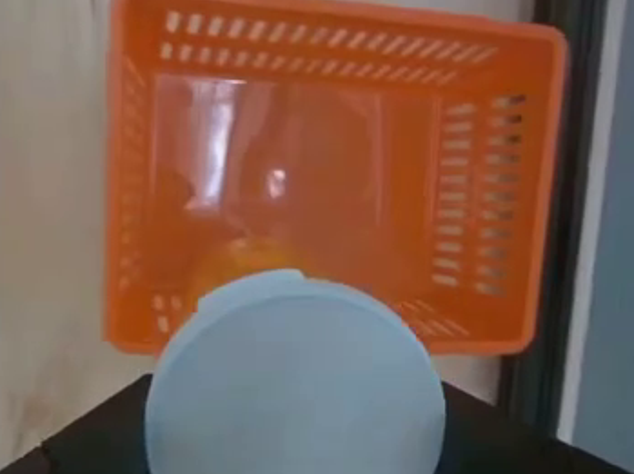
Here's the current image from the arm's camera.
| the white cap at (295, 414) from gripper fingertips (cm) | 1.0 |
